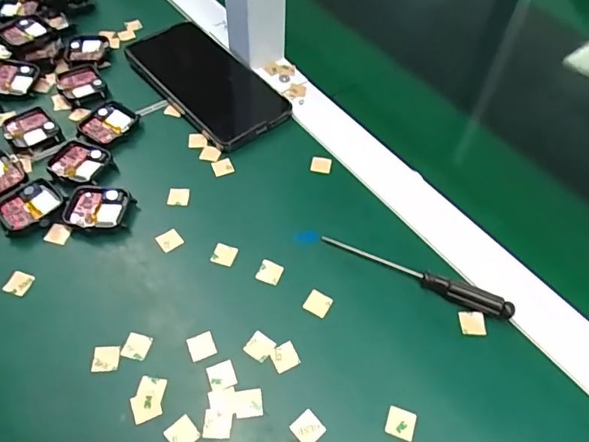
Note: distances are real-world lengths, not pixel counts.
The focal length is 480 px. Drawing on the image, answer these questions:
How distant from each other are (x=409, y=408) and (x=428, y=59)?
34.92 inches

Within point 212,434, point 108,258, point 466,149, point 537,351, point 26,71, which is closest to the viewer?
point 212,434

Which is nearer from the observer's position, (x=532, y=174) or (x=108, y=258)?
(x=108, y=258)

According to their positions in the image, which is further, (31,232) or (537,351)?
(31,232)

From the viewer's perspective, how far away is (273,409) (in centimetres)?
27.9

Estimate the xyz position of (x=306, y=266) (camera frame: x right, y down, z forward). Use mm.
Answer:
(9, 32, 335)

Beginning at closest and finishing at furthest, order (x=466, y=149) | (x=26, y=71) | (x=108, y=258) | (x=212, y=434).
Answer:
(x=212, y=434) < (x=108, y=258) < (x=26, y=71) < (x=466, y=149)

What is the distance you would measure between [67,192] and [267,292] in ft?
0.569

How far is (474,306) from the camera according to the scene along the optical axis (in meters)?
0.312

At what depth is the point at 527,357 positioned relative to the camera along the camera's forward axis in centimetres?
29.8

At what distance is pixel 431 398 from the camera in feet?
0.936

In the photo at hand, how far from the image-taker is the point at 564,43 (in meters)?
0.756

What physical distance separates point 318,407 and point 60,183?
0.253 metres

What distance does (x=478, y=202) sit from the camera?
95.2cm

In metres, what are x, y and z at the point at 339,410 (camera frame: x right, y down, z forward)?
(0.026, 0.111, 0.280)

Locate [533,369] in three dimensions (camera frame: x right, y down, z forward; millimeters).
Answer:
(147, 91, 293)

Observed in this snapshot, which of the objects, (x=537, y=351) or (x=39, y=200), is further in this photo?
(x=39, y=200)

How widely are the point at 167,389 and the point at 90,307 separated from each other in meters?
0.080

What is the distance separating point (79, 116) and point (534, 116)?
2.559 ft

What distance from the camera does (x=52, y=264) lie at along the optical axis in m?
0.335

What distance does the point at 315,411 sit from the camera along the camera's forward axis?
0.913ft

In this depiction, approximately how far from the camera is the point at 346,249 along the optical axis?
345 mm
